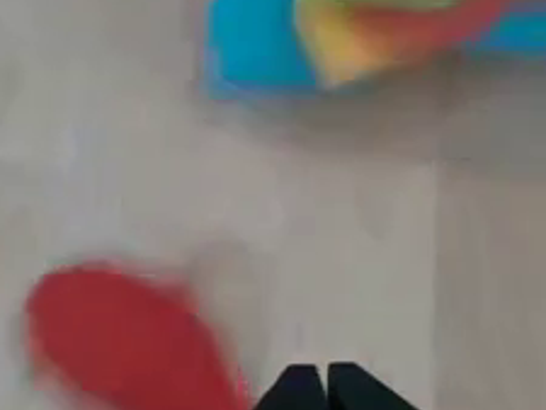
From where the picture was taken, the point at 408,285 is about 0.228m away.
The vector from the point at 491,377 to the point at 212,175 has a length of 0.101m.
Seen from the camera, the point at 112,81 lies at a depth of 0.261m.
The range from the camera to the point at 491,377 is 0.215m.
The camera sees the point at 3,146 at a depth of 0.243m.
